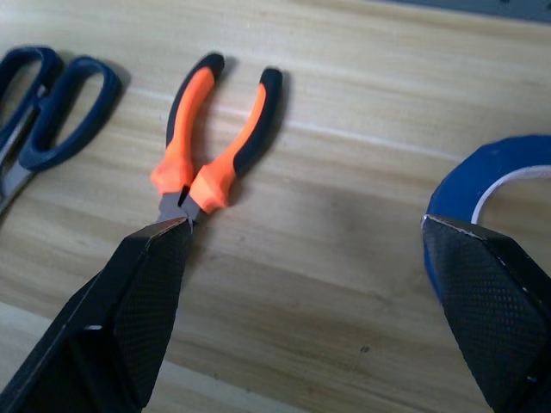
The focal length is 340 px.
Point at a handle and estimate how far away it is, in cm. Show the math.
Pixel: (39, 157)
Edges: (32, 170), (106, 65)
Apparent span = √((106 - 32)² + (170 - 65)²) = 128 px
Physical span ≈ 7.5 cm
Distance = focal length × physical span / apparent span = 340 × 7.5 / 128 = 19.9 cm
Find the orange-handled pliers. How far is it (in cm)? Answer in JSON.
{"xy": [190, 198], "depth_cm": 16.8}
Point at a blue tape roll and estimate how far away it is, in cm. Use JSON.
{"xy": [504, 161], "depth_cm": 16.8}
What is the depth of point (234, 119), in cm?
19.4
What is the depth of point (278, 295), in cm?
16.4
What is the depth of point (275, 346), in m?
0.157
